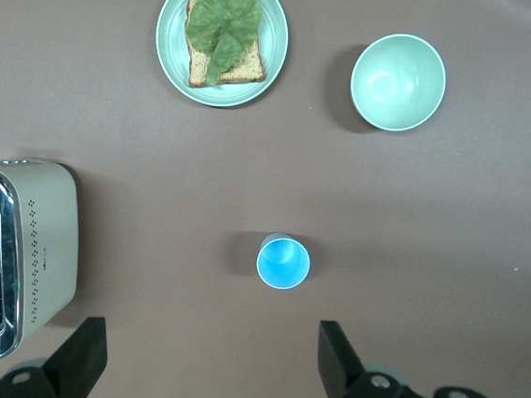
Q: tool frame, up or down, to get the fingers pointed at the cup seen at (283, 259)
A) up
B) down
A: B
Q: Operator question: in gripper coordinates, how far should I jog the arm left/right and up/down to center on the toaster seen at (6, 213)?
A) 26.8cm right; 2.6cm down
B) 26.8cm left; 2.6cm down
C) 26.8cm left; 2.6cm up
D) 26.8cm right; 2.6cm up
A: C
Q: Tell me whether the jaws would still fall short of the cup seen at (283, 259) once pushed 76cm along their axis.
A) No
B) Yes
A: A
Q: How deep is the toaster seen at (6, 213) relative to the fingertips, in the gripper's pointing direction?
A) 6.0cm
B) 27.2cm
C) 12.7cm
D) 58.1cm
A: B
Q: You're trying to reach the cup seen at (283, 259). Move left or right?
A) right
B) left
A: A
